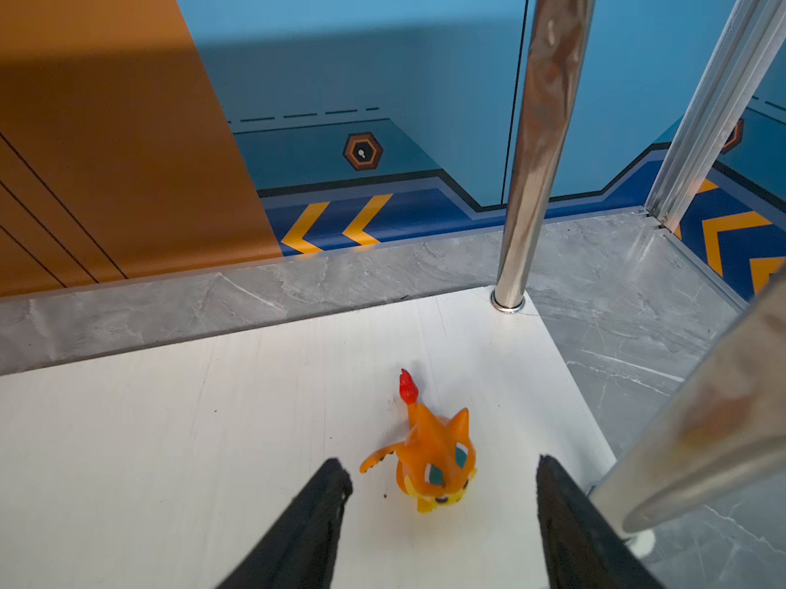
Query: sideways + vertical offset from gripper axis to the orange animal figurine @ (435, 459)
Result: You'd move 0.1 centimetres to the left and 4.9 centimetres down.
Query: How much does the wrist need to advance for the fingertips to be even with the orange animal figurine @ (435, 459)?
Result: About 4.1 centimetres along the axis.
